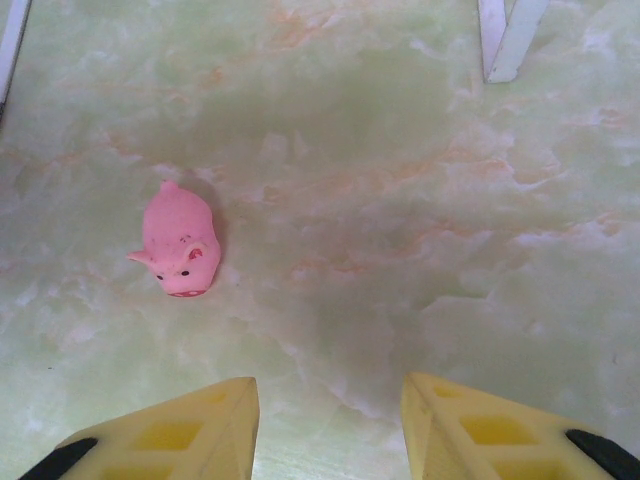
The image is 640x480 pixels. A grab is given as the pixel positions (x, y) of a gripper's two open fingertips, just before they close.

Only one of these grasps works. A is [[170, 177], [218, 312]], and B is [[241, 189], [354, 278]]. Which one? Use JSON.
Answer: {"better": "A", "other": "misses"}

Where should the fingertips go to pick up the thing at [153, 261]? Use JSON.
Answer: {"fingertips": [[139, 237], [245, 250]]}

